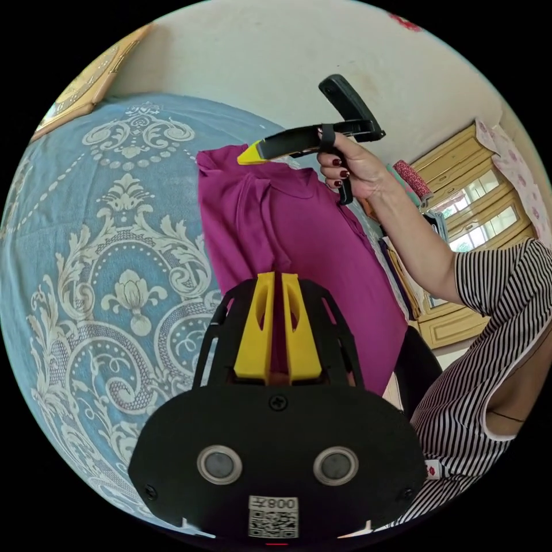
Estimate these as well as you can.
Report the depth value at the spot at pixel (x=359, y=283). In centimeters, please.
~38.9 cm

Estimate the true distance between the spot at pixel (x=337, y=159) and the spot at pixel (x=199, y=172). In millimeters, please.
~208 mm

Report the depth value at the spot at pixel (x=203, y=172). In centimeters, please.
~20.9 cm

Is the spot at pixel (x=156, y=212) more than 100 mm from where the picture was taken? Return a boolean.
true

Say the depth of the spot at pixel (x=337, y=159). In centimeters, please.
~17.0 cm

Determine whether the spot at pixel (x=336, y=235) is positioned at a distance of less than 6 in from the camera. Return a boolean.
false

